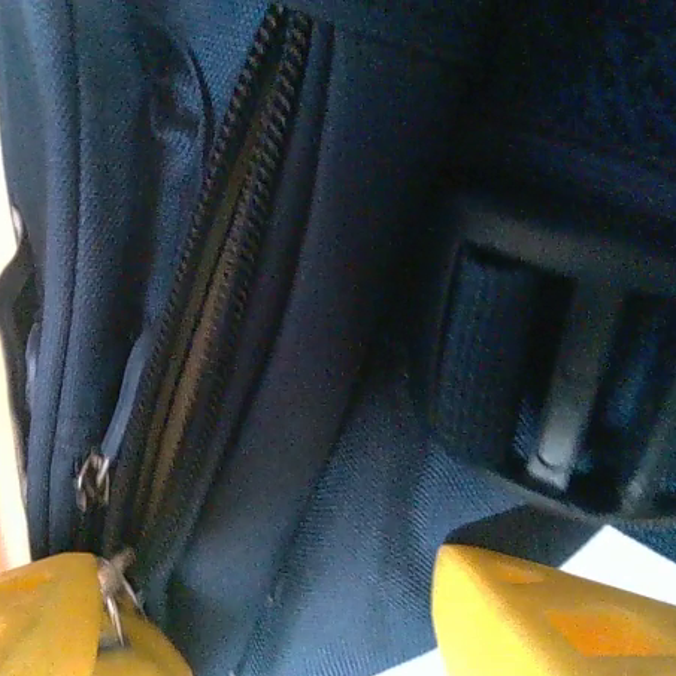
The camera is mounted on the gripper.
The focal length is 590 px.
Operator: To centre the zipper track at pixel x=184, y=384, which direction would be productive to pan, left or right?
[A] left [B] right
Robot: A
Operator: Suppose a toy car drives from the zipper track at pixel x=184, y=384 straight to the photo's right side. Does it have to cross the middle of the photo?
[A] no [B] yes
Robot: B
